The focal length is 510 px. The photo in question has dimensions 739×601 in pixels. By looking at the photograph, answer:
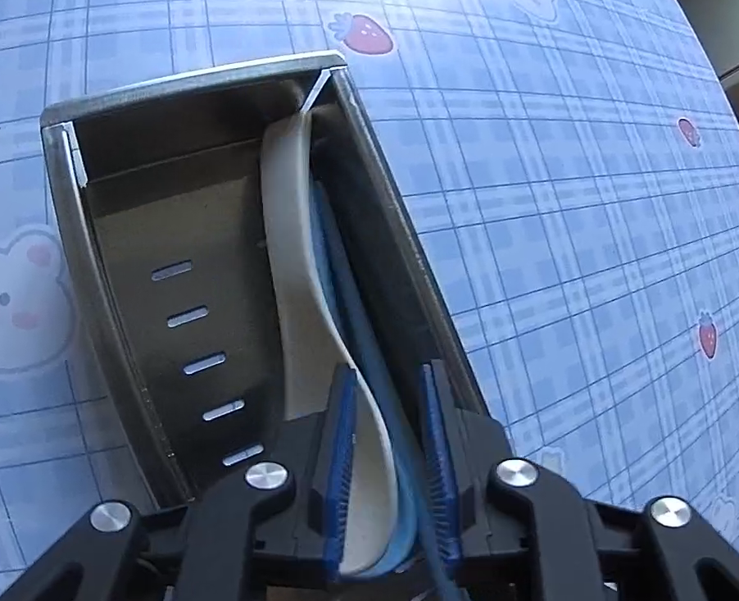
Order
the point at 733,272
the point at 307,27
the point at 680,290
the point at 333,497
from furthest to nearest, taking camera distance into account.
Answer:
the point at 733,272, the point at 680,290, the point at 307,27, the point at 333,497

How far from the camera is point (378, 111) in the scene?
0.663ft

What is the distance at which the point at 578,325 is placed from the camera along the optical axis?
0.224m

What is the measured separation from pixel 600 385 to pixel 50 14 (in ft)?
0.975

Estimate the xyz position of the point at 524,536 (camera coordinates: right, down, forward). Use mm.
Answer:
(23, 36, 68)

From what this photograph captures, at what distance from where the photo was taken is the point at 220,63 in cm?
17.7

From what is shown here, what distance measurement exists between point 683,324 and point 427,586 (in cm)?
21.3

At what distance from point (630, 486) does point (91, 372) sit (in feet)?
0.808

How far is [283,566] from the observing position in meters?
0.066

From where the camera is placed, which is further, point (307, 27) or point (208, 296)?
point (307, 27)

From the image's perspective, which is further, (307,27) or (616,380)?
(616,380)

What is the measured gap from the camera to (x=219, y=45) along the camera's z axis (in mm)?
178

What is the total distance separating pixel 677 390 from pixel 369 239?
21.3 centimetres

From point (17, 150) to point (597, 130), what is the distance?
11.40 inches

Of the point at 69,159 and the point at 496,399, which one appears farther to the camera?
the point at 496,399

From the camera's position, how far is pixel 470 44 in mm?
233

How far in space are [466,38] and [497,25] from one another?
0.102 ft

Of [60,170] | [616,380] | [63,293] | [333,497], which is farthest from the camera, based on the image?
[616,380]

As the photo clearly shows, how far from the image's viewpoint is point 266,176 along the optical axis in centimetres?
16.5

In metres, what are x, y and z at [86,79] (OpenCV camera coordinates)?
(-0.108, -0.080, 0.154)

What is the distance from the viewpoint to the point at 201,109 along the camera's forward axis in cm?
13.9

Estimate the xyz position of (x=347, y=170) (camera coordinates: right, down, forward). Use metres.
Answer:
(-0.007, -0.041, 0.157)

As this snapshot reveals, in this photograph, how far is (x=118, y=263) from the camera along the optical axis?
0.492 ft
